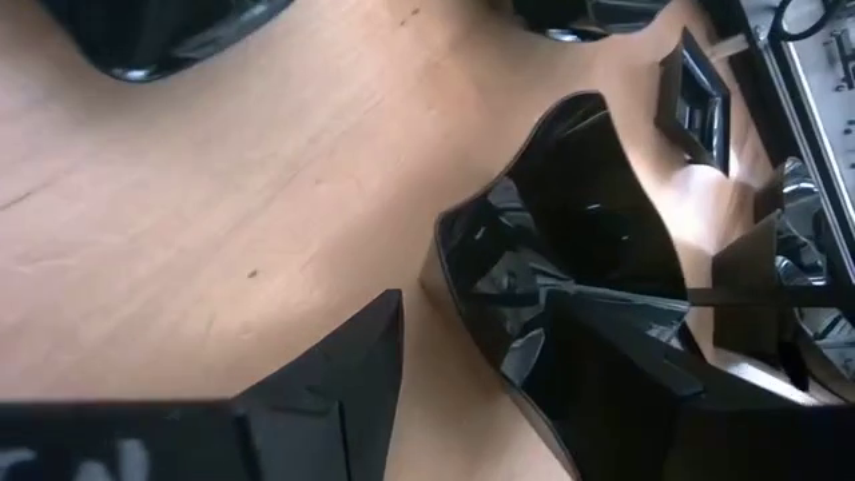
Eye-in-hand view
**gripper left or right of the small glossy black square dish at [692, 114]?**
left

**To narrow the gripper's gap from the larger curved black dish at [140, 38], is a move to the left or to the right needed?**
left

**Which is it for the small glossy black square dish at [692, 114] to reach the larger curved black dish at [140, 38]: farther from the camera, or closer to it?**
closer

